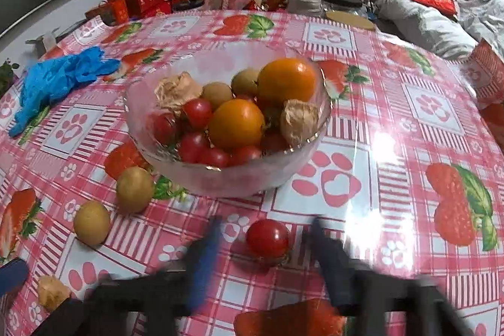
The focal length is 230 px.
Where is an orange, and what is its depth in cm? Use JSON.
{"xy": [286, 79], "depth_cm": 13.3}
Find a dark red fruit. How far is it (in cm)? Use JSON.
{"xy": [267, 236], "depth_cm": 10.7}
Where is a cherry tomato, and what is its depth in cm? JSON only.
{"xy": [198, 109], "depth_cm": 13.5}
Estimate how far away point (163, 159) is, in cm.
9.5
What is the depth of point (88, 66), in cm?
24.5
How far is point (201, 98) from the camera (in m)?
0.152
